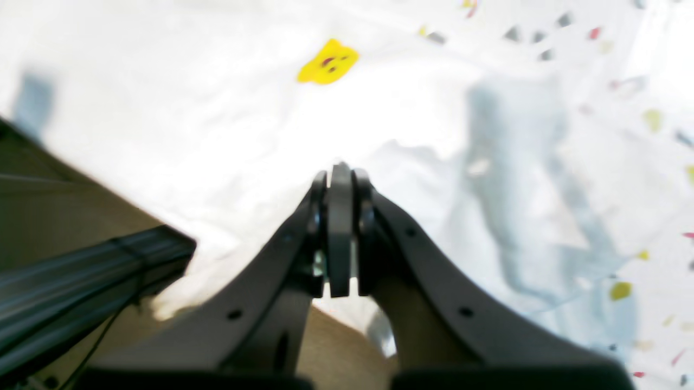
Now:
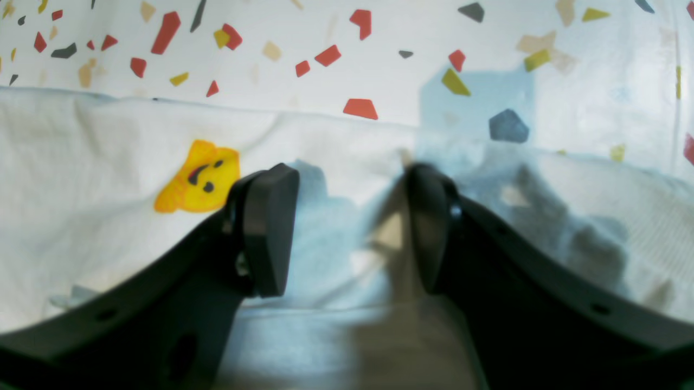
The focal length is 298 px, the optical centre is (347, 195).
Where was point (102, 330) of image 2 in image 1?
on the gripper
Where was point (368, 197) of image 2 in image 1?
out of view
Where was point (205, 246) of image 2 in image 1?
on the gripper
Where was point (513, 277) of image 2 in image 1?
on the gripper
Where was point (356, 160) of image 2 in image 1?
out of view
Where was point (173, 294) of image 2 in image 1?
on the gripper
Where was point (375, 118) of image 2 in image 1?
out of view
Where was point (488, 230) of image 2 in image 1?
on the gripper
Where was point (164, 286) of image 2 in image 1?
on the gripper
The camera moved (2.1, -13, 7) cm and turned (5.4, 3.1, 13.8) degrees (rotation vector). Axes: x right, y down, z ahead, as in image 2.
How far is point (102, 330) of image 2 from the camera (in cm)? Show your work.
Same point in image 1: it moves with the camera, so can't triangulate
Depth ≈ 4.9 cm
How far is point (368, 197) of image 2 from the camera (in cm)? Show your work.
Same point in image 1: out of view, so can't triangulate
Depth ≈ 10.9 cm
